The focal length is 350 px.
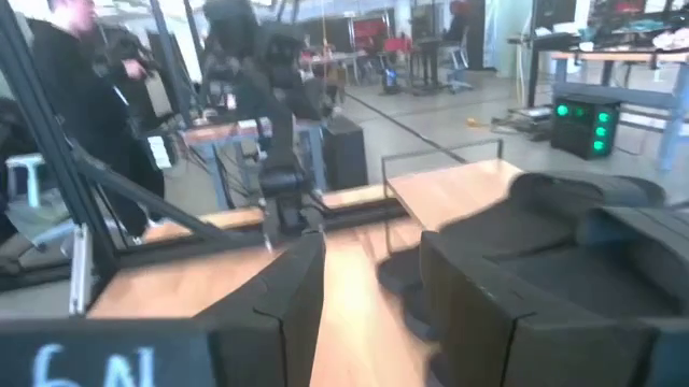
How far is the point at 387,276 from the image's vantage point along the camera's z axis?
52.7 centimetres

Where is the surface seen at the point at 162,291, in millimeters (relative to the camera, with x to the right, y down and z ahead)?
(-311, 171, 597)

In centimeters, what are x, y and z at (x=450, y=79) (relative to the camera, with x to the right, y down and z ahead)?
(158.4, -168.0, 516.6)

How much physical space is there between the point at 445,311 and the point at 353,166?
258.2 centimetres

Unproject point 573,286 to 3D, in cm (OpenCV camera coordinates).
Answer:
(16.5, 6.7, 24.9)

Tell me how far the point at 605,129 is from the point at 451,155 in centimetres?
125.0

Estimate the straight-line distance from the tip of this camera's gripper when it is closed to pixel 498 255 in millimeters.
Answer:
220

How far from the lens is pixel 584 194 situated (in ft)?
1.087

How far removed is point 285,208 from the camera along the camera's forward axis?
688 mm

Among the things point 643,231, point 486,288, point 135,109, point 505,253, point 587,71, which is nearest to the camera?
point 486,288

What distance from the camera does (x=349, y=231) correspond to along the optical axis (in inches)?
27.81

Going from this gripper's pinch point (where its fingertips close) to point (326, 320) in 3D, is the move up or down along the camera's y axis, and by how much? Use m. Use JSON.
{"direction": "down", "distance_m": 0.160}

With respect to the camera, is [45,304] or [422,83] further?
[422,83]

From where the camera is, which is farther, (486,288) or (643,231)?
(643,231)

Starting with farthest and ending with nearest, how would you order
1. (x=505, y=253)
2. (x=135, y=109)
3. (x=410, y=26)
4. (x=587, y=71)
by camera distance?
(x=410, y=26) > (x=587, y=71) > (x=135, y=109) > (x=505, y=253)

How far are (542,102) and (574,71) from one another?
58.5cm

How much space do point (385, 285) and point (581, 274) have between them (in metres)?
0.297

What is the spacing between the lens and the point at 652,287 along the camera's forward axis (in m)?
0.236

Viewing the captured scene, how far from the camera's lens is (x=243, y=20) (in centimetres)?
44.6

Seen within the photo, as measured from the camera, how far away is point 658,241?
0.234m

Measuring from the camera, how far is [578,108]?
2.988 meters

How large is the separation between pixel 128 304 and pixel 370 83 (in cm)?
499.3

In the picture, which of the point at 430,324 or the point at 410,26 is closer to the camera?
the point at 430,324

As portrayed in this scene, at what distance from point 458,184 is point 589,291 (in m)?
0.277

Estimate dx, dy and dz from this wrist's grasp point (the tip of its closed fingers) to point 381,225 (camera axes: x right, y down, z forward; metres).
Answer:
(0.067, 0.048, 0.602)

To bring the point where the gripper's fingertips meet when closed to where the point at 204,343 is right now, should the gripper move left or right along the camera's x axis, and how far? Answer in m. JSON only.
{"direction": "left", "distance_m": 0.025}

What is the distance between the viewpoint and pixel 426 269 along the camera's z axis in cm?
10.4
